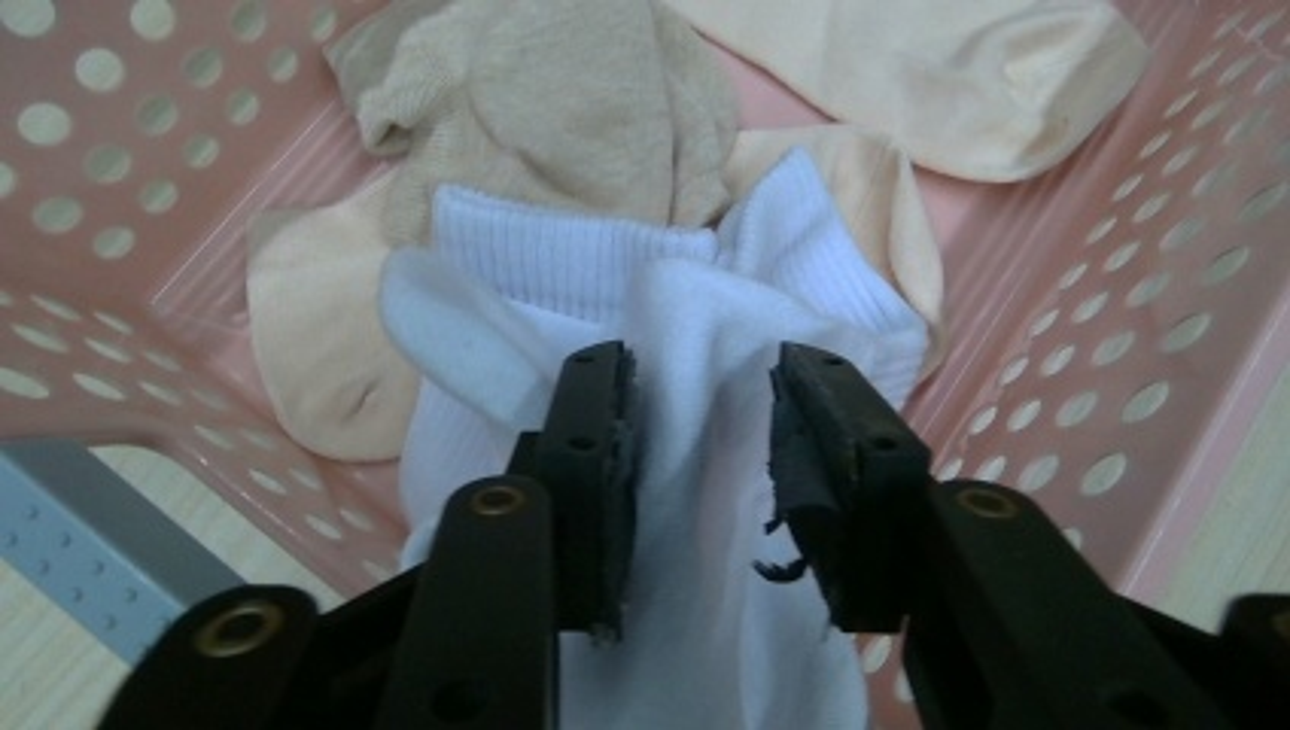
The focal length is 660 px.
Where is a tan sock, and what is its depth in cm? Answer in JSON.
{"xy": [552, 101], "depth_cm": 16.3}
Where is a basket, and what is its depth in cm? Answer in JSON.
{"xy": [177, 129], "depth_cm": 15.4}
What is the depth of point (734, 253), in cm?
14.3
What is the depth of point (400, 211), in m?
0.171
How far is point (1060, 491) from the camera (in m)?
0.117
